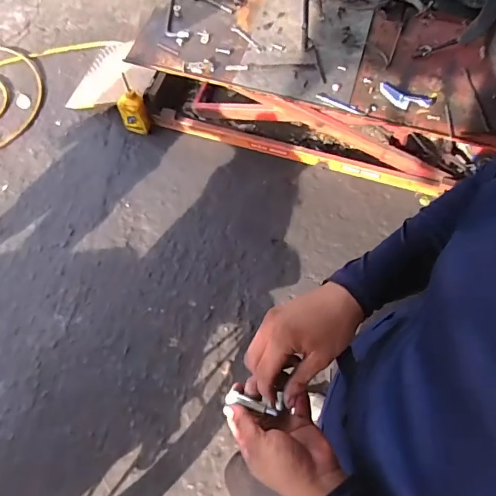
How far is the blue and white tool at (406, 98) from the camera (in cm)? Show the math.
Edge pixels: (379, 84), (435, 101)
Physical size parallel to the image plane ≈ 19.9 cm
Apparent size = sqrt((435 - 379)^2 + (101 - 84)^2) = 59 px
Focal length ≈ 420 px
Depth = focal length * physical size / apparent size = 420 * 19.9 / 59 = 141.7 cm
